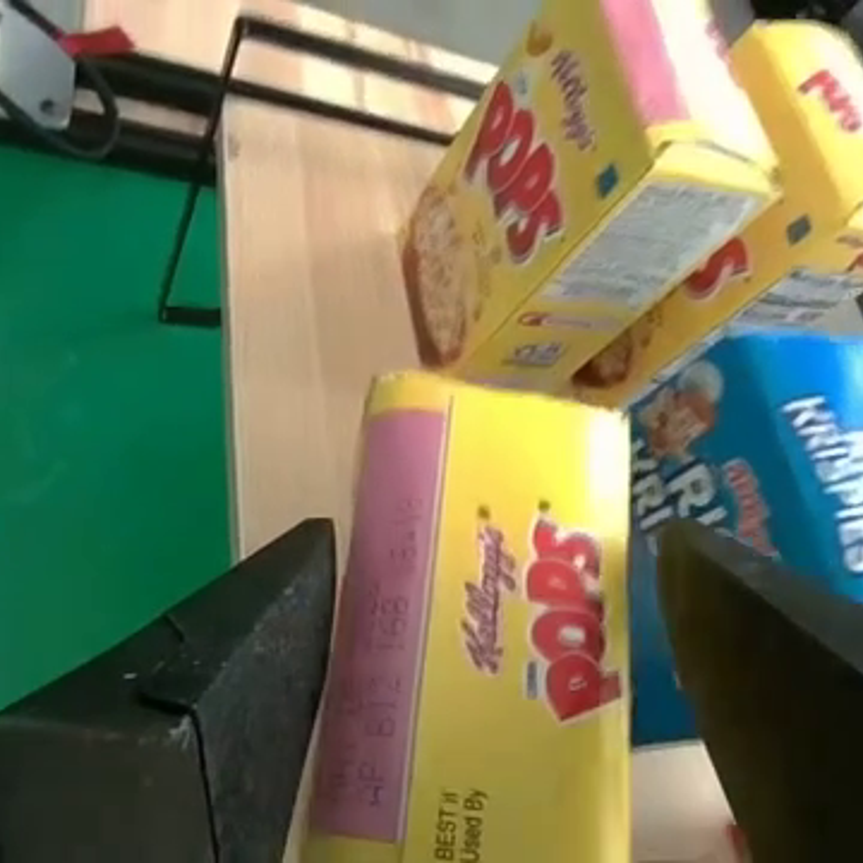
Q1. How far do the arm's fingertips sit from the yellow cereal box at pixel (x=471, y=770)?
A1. About 30mm

